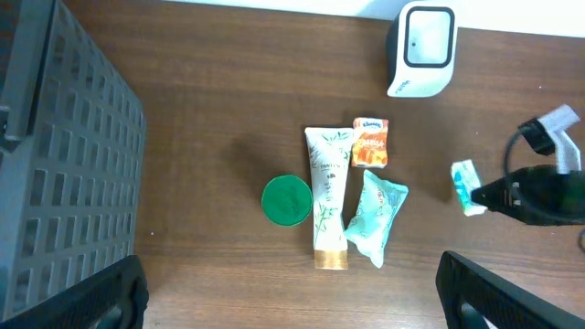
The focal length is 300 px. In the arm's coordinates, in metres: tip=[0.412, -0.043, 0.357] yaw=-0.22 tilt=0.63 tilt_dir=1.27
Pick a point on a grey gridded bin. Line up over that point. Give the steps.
Grey gridded bin: at (63, 174)
Spot straight below the gripper: (277, 228)
Gap right in the picture ≈ -0.190 m
Gap up in the picture ≈ 0.051 m
Picture right, in the arm's axes = (cos(yaw), sin(yaw)) = (cos(-0.22), sin(-0.22)) = (0.976, -0.218)
Picture up, in the arm's axes = (-sin(yaw), cos(yaw)) = (0.218, 0.976)
Move = gap right × picture right + gap up × picture up = -0.190 × (0.976, -0.218) + 0.051 × (0.218, 0.976) = (-0.174, 0.091) m
New position = tip + move = (0.412, -0.043) + (-0.174, 0.091) = (0.238, 0.048) m
Distance to move = √((-0.174)² + 0.091²) = 0.196 m
Lined up to begin with (within 0.02 m)? 0.196 ≥ 0.02, so no
